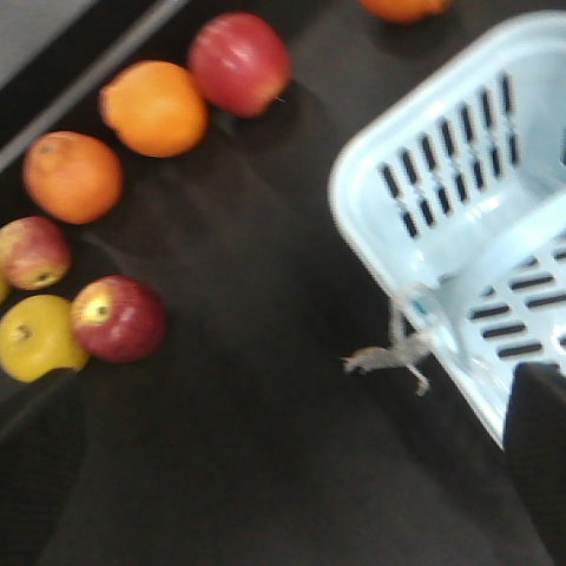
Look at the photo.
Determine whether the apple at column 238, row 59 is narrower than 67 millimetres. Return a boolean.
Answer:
False
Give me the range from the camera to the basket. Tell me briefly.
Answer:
Somewhere near 461 millimetres.
